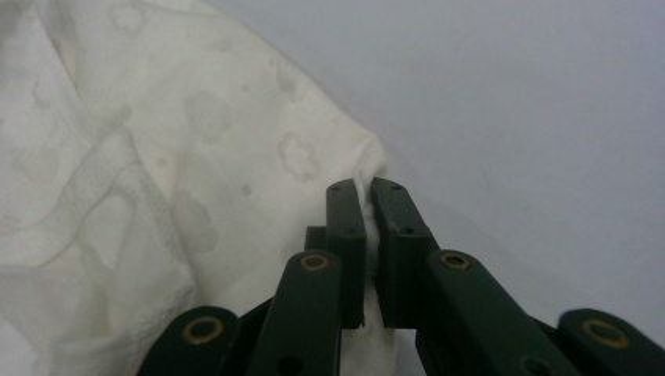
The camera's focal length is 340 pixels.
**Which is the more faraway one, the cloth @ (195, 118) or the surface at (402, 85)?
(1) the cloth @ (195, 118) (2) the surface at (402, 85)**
2

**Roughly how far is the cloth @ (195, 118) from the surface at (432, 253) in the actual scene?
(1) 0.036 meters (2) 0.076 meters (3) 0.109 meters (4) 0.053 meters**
2

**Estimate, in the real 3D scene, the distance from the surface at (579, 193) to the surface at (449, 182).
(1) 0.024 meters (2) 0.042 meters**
2

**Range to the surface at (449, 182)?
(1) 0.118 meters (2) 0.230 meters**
1

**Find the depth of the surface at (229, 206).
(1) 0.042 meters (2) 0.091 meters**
2

